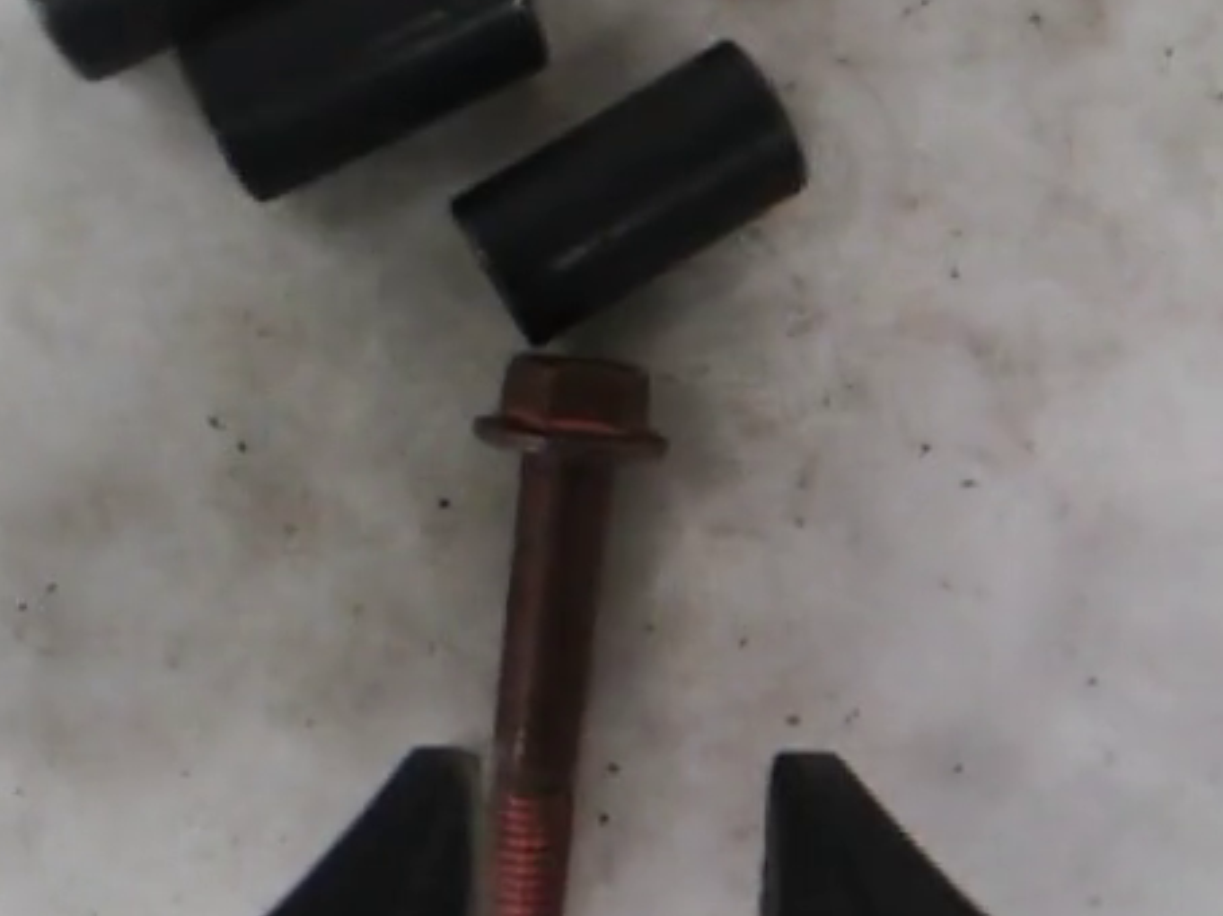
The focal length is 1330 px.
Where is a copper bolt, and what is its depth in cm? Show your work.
Location: (548, 715)
Edge pixels: (564, 909), (570, 357)
Size in the image = sqrt((570 - 564)**2 + (909 - 357)**2) = 552 px
Real size ~ 6.2 cm
Depth = focal length * real size / size in the image = 1330 * 6.2 / 552 = 14.9 cm
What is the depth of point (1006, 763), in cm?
15.2
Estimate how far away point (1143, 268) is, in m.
0.148
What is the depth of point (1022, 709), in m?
0.151
